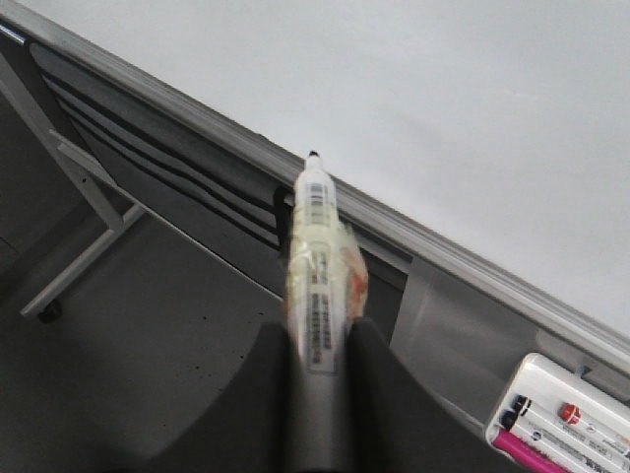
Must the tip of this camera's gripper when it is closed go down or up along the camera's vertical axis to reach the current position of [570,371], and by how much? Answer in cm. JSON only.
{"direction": "down", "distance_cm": 8.4}

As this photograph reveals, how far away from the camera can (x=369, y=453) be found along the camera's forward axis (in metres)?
0.08

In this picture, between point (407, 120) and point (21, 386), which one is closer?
point (407, 120)

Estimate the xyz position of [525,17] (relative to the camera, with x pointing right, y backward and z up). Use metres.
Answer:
(0.099, -0.233, 0.100)

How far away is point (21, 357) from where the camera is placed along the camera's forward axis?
1.14 meters

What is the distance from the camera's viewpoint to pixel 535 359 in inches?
15.28

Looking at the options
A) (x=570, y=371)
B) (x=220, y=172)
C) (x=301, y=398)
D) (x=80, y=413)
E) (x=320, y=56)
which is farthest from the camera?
(x=80, y=413)

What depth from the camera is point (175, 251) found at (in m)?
1.26

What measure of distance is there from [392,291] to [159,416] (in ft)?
2.57

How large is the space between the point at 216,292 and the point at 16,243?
472 mm

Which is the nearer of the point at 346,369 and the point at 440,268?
the point at 346,369

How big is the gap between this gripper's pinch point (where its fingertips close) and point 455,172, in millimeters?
188

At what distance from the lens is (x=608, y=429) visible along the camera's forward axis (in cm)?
37.3

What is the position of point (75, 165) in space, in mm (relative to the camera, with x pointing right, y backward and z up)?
(-501, -998, 125)

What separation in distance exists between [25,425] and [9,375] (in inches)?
5.15

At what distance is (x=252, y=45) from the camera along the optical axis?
0.32m

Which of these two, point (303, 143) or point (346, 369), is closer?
point (346, 369)

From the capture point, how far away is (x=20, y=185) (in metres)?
1.05

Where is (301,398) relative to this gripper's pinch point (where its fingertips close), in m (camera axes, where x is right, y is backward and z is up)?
(-0.004, 0.026, -0.001)

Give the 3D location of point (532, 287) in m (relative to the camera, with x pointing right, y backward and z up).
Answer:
(0.121, -0.276, -0.035)

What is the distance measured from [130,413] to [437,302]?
888 mm

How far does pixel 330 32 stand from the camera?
289 millimetres

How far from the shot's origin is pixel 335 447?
0.08 meters

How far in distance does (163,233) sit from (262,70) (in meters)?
1.04

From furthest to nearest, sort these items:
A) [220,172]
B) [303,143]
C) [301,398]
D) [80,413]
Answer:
[80,413]
[220,172]
[303,143]
[301,398]

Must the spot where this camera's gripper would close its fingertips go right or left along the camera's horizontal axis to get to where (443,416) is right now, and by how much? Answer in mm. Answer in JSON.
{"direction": "right", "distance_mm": 19}

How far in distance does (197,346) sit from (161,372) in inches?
3.71
